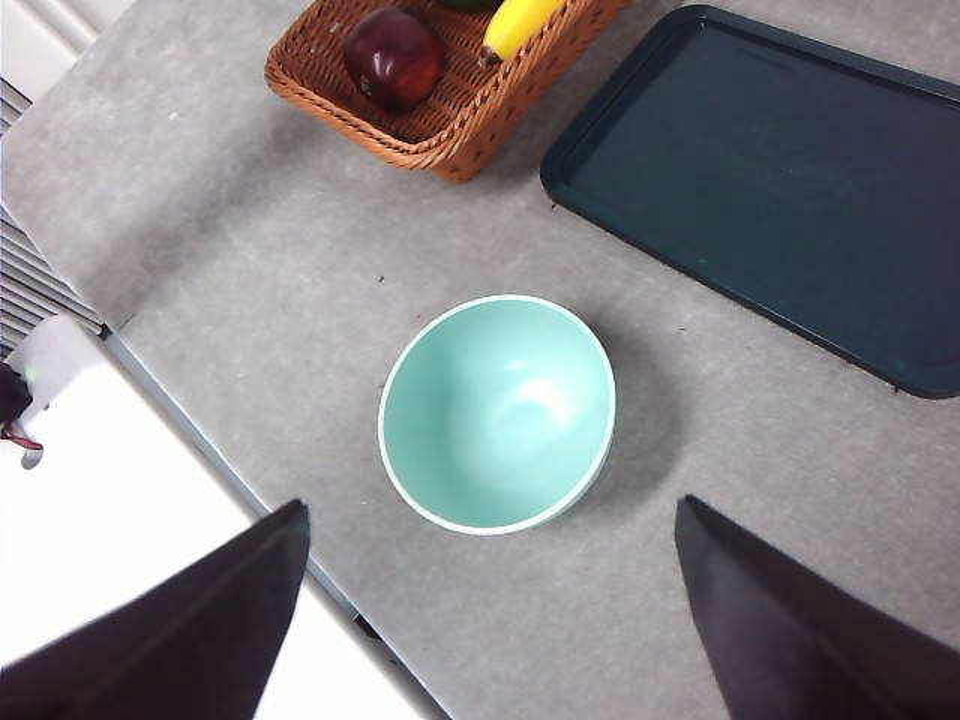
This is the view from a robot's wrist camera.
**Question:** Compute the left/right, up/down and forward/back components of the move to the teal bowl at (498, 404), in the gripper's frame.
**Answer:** Right by 3 mm, then down by 91 mm, then forward by 244 mm.

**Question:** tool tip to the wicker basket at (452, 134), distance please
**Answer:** 315 mm.

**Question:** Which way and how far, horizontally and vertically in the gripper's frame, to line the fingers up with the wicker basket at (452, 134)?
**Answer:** Left by 23 mm, then up by 51 mm.

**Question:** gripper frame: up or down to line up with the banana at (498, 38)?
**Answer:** Up.

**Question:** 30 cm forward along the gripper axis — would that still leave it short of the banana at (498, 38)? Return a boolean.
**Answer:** true

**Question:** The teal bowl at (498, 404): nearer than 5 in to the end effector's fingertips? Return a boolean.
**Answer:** false

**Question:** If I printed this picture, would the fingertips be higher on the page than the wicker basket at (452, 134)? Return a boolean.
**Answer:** False.

